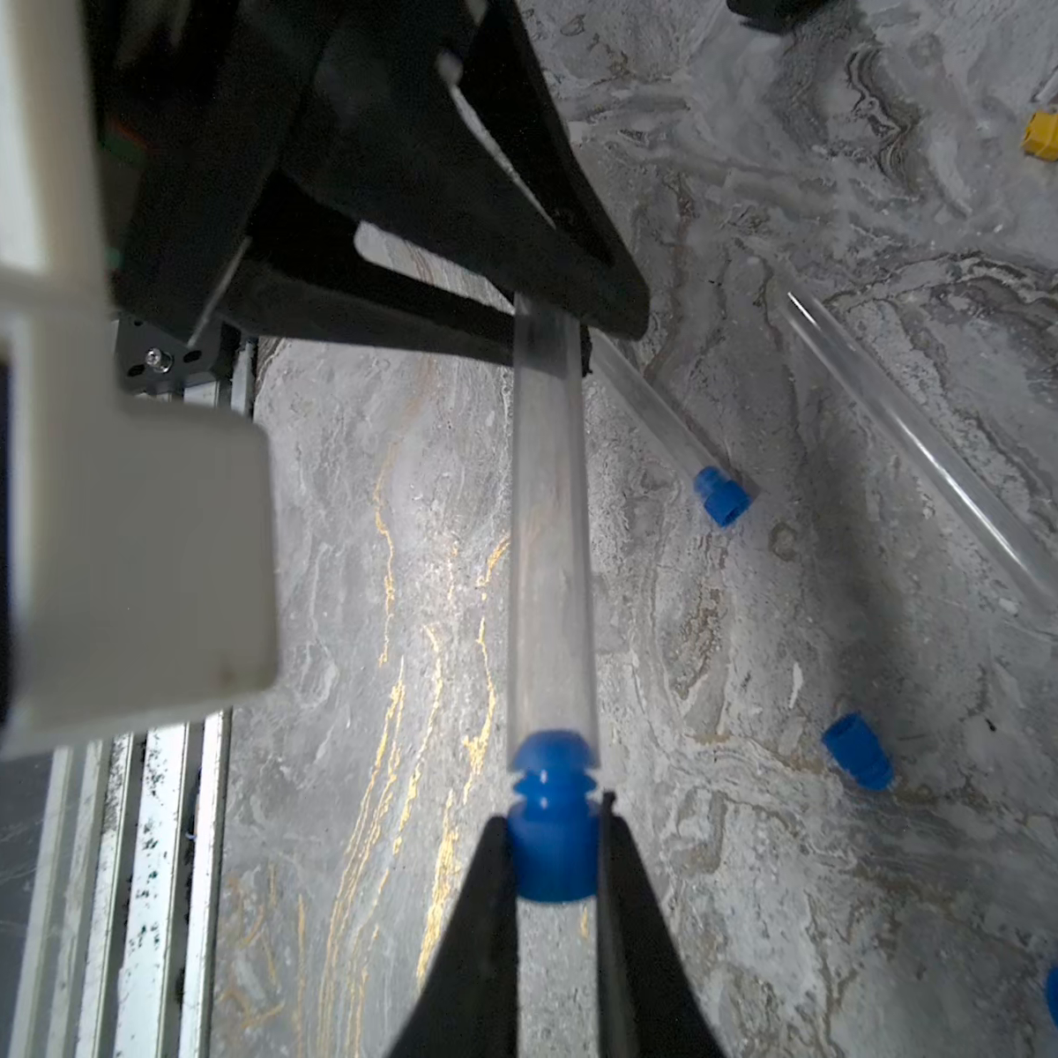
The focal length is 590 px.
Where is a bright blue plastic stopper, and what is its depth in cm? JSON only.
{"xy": [554, 832], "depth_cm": 8.7}
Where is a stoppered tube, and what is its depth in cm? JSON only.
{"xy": [666, 428], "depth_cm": 25.4}
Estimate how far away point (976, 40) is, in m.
0.278
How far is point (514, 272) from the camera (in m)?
0.113
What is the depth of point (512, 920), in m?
0.075
